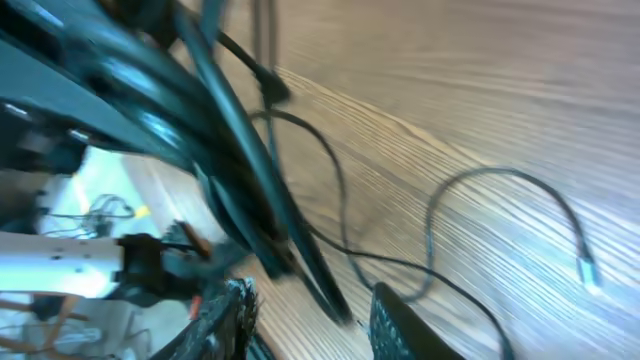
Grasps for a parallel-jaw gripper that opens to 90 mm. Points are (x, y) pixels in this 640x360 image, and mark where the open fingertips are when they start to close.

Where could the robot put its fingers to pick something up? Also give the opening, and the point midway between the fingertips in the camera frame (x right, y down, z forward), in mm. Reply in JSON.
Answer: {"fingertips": [[248, 78], [268, 60]], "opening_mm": 56, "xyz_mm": [-121, -225, 669]}

